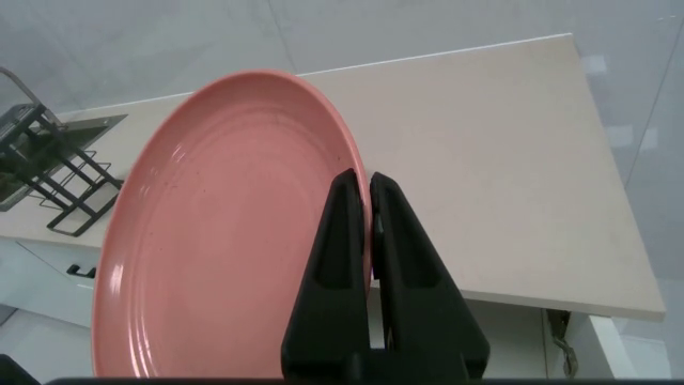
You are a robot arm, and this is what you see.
- depth to the pink plate seen at (224, 225): 164 mm
- depth at the spot at pixel (601, 204): 373 mm
- depth reading for the spot at pixel (130, 215): 180 mm
- the spot at pixel (330, 307) vs the spot at pixel (227, 125) nearer camera: the spot at pixel (330, 307)
- the spot at pixel (46, 245) distance from lens: 720 mm
- the spot at pixel (607, 362) camera range: 290 mm
- sensor-to-spot at pixel (330, 227) distance: 94 mm
- measured distance the spot at pixel (46, 245) to the spot at pixel (607, 362): 941 mm
